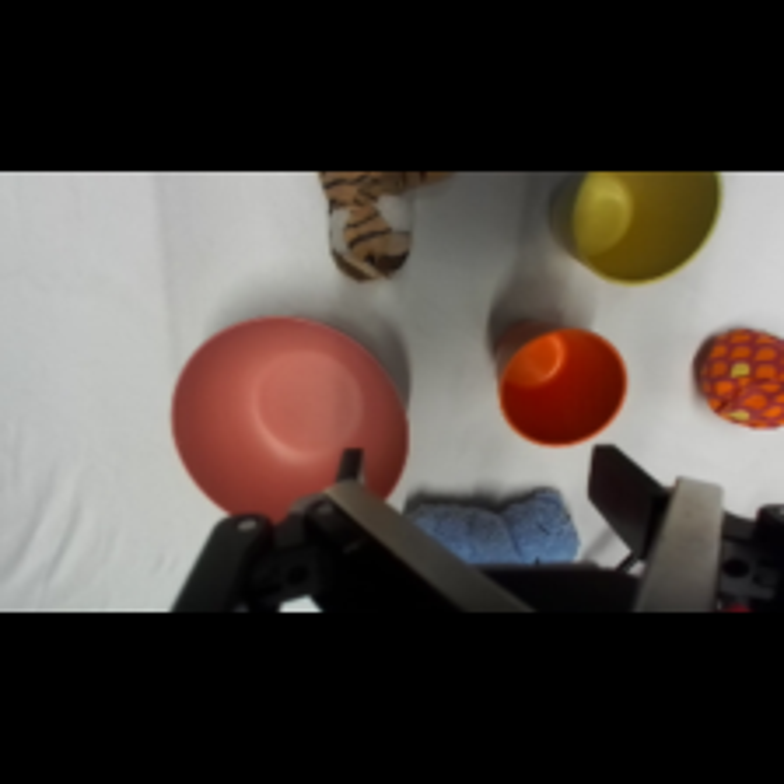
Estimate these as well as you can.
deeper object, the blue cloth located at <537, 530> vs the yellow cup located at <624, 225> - The blue cloth
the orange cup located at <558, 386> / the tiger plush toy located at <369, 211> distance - 188 mm
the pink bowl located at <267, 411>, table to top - 55 mm
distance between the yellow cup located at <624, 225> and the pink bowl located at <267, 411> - 304 mm
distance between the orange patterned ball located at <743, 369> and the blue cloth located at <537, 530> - 184 mm
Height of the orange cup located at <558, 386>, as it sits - 77 mm
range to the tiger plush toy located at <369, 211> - 259 mm
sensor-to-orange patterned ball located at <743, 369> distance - 290 mm
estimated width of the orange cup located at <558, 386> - 90 mm
